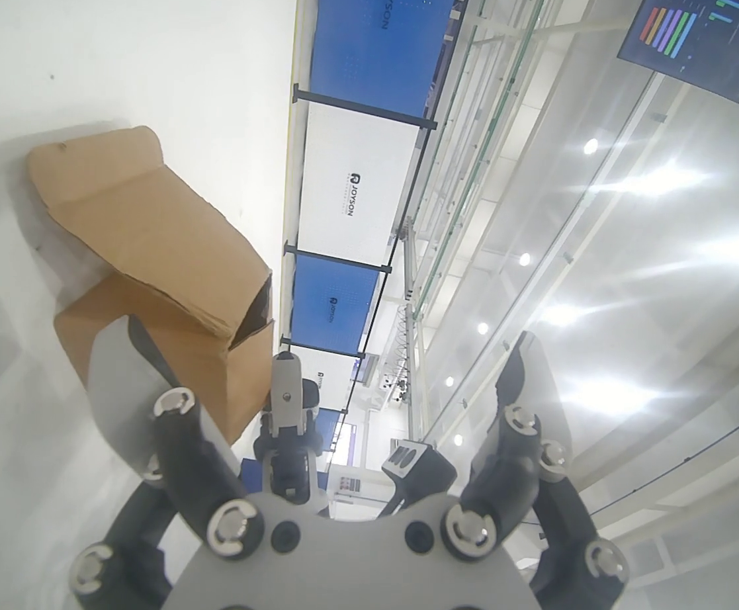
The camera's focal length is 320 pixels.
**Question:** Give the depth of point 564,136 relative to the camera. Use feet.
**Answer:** 14.9 feet

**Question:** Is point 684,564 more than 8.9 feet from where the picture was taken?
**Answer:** yes

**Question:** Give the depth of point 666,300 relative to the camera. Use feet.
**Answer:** 12.7 feet

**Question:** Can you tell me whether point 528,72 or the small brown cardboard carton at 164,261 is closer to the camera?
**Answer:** the small brown cardboard carton at 164,261

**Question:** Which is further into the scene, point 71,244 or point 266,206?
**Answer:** point 266,206

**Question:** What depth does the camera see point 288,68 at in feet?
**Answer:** 1.3 feet

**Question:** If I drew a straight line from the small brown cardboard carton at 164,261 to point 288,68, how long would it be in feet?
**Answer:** 1.3 feet

